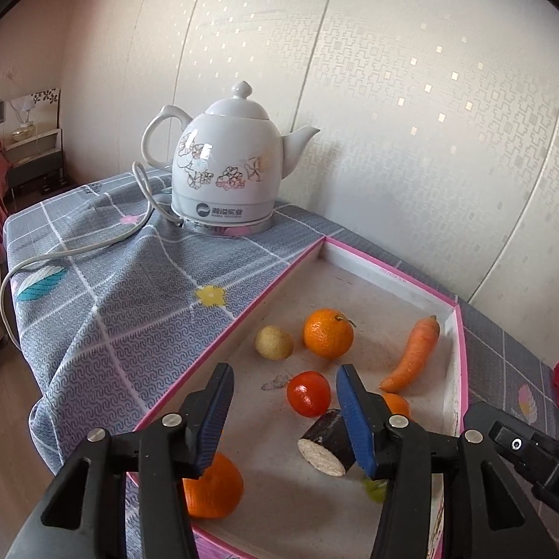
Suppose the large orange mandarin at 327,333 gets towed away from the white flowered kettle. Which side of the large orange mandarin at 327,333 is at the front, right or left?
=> Right
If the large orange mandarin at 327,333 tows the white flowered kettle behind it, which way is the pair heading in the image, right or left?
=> Right
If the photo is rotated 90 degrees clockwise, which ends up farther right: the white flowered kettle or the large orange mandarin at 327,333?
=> The white flowered kettle
